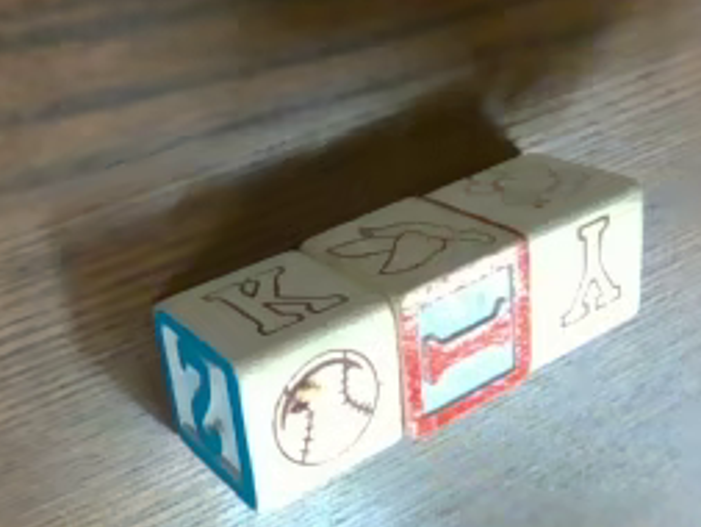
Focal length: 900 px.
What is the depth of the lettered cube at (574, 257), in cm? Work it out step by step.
True size ≈ 3.9 cm
Endpoints: (514, 159), (616, 325)
Size in the image = √((616 − 514)² + (325 − 159)²) = 195 px
Depth = focal length × true size / size in the image = 900 × 3.9 / 195 = 18.0 cm
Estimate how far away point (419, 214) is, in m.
0.175
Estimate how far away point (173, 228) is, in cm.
15.8
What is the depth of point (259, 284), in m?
0.160
